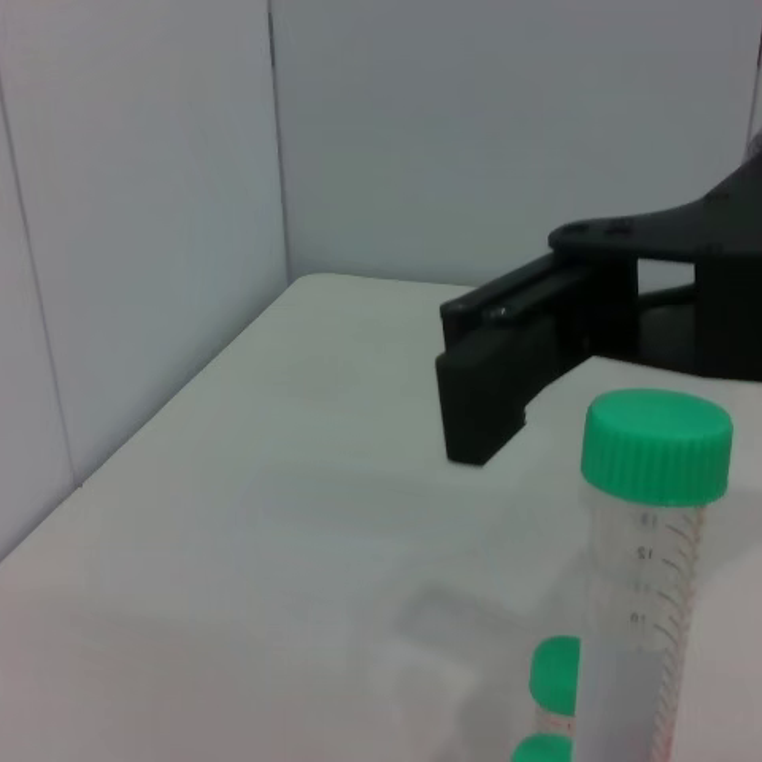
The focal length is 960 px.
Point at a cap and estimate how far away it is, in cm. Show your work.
Position in the image: (558, 654)
Opposite edges: (551, 712), (557, 638)
Size in the image = √((557 − 551)² + (712 − 638)²) = 74 px
True size ≈ 2.1 cm
Distance from the camera = focal length × true size / size in the image = 960 × 2.1 / 74 = 27.2 cm
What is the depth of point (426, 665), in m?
0.445
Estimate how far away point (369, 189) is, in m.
0.870
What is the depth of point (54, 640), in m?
0.462
